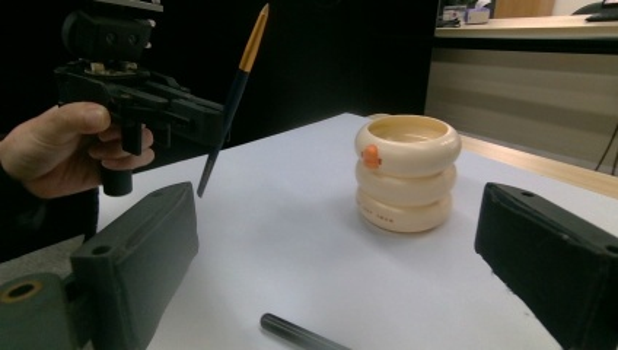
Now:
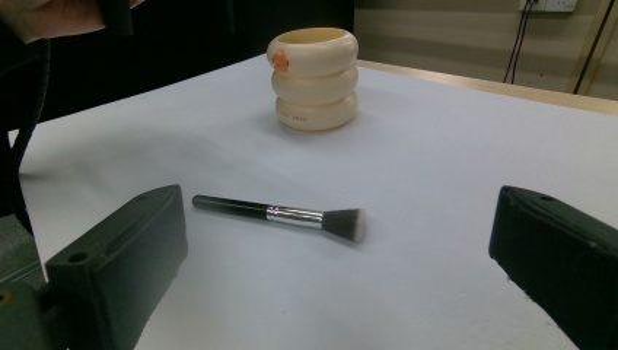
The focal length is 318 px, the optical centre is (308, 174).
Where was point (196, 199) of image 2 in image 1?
[264, 318]
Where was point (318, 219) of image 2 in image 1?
out of view
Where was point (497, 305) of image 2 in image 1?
out of view
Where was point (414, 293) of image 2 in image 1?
out of view
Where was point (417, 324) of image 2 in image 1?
out of view
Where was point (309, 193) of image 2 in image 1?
[397, 331]
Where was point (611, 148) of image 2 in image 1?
out of view
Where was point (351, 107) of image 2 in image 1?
[445, 209]
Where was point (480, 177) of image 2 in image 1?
out of view
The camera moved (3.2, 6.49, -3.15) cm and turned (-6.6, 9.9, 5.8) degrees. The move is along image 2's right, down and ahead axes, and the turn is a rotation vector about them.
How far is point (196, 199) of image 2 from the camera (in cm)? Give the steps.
In image 1: (264, 318)
Lens distortion: small
With the camera's turn undone = (264, 318) rotated by (6.6, -9.9, -5.8) degrees = (223, 286)
Shift in y = 286 − 199 = 87 px
Pixels from centre = 286 − 174 = 112 px
Depth = (focal length × move down − pixels from centre × move ahead) / shift = (318 × 6.49 − 112 × (-3.15)) / 87 = (2063.82 − (-352.8)) / 87 = 2416.62 / 87 = 27.8 cm
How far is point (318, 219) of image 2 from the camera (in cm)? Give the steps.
In image 1: out of view, so can't triangulate
Depth ≈ 23.8 cm
